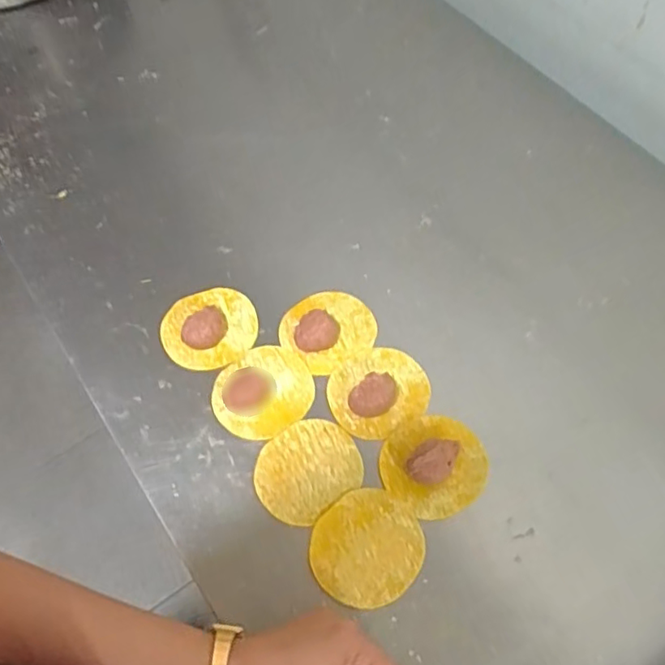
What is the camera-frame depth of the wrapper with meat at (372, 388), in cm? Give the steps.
Opposite edges: (334, 418), (419, 364)
Real span across the line of sight ≈ 8.4 cm
Span in the image = sqrt((419 - 334)^2 + (418 - 364)^2) = 101 px
Focal length ≈ 590 px
Distance from the camera = focal length * real span / span in the image = 590 * 8.4 / 101 = 49.1 cm
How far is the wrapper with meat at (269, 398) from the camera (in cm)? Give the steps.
Opposite edges: (218, 421), (305, 364)
Real span across the line of sight ≈ 8.8 cm
Span in the image = sqrt((305 - 218)^2 + (421 - 364)^2) = 104 px
Distance from the camera = focal length * real span / span in the image = 590 * 8.8 / 104 = 49.9 cm
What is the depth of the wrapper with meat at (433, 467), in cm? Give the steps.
Opposite edges: (378, 467), (488, 467)
Real span across the line of sight ≈ 8.7 cm
Span in the image = 488 - 378 = 110 px
Distance from the camera = focal length * real span / span in the image = 590 * 8.7 / 110 = 46.7 cm
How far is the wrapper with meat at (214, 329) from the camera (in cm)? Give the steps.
Opposite edges: (159, 329), (258, 329)
Real span across the line of sight ≈ 8.8 cm
Span in the image = 258 - 159 = 99 px
Distance from the camera = focal length * real span / span in the image = 590 * 8.8 / 99 = 52.4 cm
